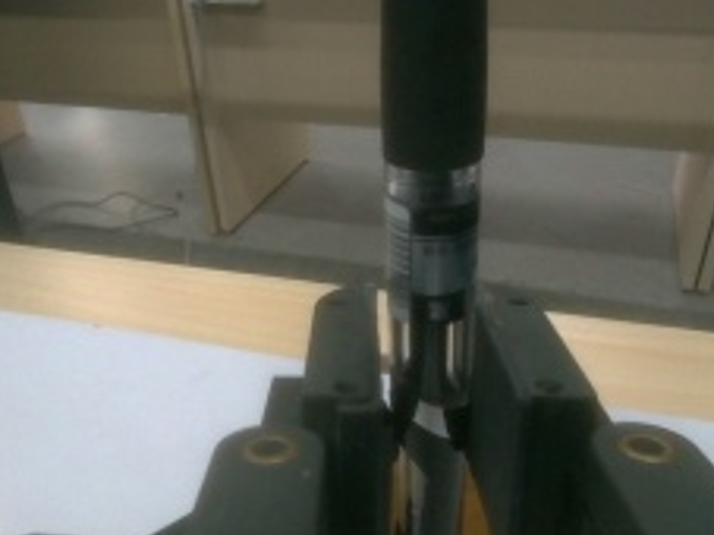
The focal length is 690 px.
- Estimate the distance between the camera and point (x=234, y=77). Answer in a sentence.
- The estimated depth of point (x=234, y=77) from the camera is 1.65 m.
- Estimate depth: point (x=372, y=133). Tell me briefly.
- The camera's distance to point (x=372, y=133) comes out to 2.51 m.
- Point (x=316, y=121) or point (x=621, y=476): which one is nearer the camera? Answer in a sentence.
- Of point (x=316, y=121) and point (x=621, y=476), the shallower in depth is point (x=621, y=476).
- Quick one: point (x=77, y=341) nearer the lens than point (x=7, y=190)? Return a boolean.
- True
